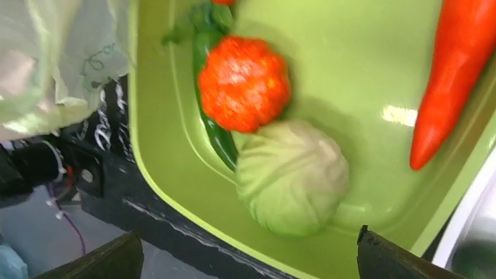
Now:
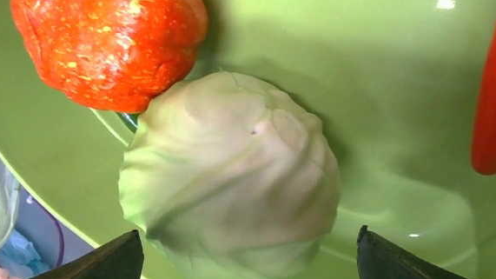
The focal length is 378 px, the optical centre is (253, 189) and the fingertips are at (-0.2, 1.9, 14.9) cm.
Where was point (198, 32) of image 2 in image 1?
[289, 99]
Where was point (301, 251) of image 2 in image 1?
[333, 203]
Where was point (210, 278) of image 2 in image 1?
[288, 213]
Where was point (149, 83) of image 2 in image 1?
[264, 118]
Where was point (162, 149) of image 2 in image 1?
[275, 146]
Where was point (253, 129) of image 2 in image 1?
[318, 142]
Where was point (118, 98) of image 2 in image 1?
[248, 124]
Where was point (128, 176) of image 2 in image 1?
[254, 160]
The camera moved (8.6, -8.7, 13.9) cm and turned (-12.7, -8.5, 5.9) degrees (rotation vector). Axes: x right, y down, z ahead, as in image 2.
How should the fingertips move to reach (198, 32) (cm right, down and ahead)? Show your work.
Match in image 1: (289, 99)
Lens distortion: small
With the camera's turn undone = (289, 99) rotated by (12.7, 8.5, -5.9) degrees = (337, -7)
Disparity in x = 337 - 198 = 139 px
Pixels from centre = 337 - 253 = 84 px
Depth = (focal length × move right - pixels from centre × move ahead) / disparity = (378 × 8.6 - 84 × 13.9) / 139 = (3250.8 - 1167.6) / 139 = 2083.2 / 139 = 15.0 cm
Right of the camera = (x - centre x) × depth / focal length = (198 - 253) × 15.0 / 378 = -2.2 cm
Down from the camera = (y - centre y) × depth / focal length = (32 - 189) × 15.0 / 378 = -6.2 cm
From the fingertips = (right, down, depth) - fingertips = (-2.2, -6.2, 15.0) - (-0.2, 1.9, 14.9) = (-2.0, -8.1, 0.1) cm
Would the fingertips close on that exact spot? no
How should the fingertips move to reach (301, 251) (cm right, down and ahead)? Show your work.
Match in image 1: (333, 203)
Lens distortion: small
With the camera's turn undone = (333, 203) rotated by (12.7, 8.5, -5.9) degrees = (393, 105)
Disparity in y = 105 - 251 = -146 px
Pixels from centre = 105 - 189 = -84 px
Depth = (focal length × move down - pixels from centre × move ahead) / disparity = (378 × (-8.7) - (-84) × 13.9) / (-146) = (-3288.6 - (-1167.6)) / (-146) = -2121 / (-146) = 14.5 cm
Right of the camera = (x - centre x) × depth / focal length = (301 - 253) × 14.5 / 378 = 1.8 cm
Down from the camera = (y - centre y) × depth / focal length = (251 - 189) × 14.5 / 378 = 2.4 cm
From the fingertips = (right, down, depth) - fingertips = (1.8, 2.4, 14.5) - (-0.2, 1.9, 14.9) = (2.0, 0.5, -0.4) cm
Would the fingertips close on that exact spot? maybe
